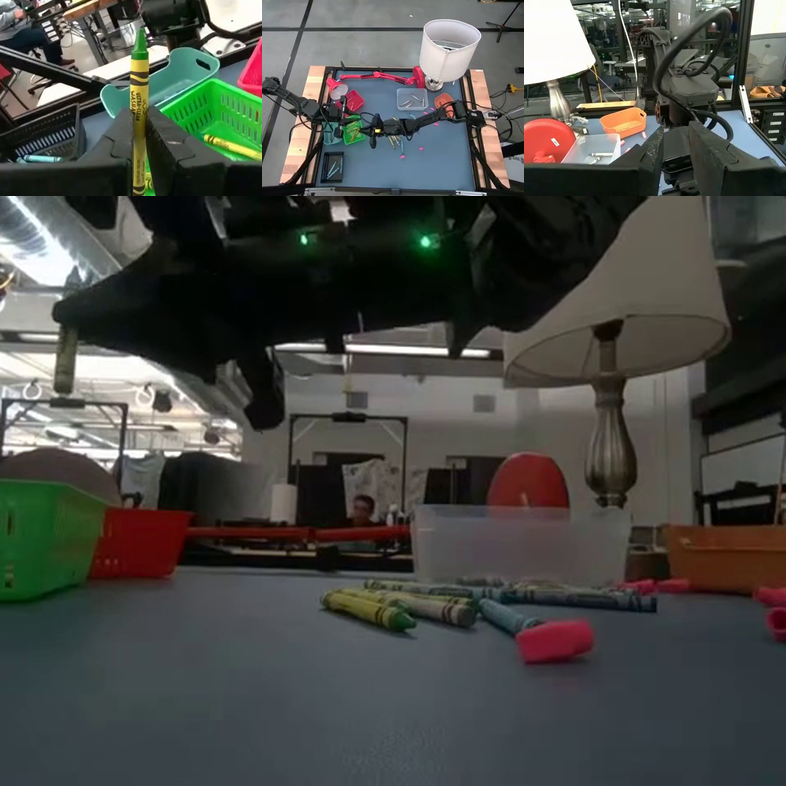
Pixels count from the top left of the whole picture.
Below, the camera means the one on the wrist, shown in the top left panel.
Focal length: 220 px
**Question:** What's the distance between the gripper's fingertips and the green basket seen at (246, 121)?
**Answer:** approximately 0.172 m

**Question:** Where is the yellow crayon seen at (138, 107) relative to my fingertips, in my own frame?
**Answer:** 0.001 m left, then 0.011 m up, then 0.009 m back

